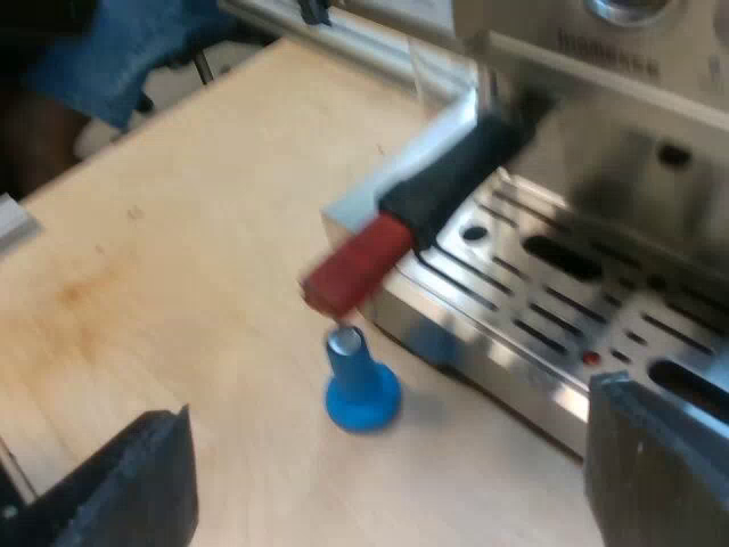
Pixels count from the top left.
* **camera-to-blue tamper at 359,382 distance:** 42 cm
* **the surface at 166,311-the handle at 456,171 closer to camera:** The handle at 456,171
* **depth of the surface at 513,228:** 46 cm
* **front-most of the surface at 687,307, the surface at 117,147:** The surface at 687,307
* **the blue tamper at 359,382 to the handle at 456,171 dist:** 17 cm
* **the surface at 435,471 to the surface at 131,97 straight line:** 115 cm
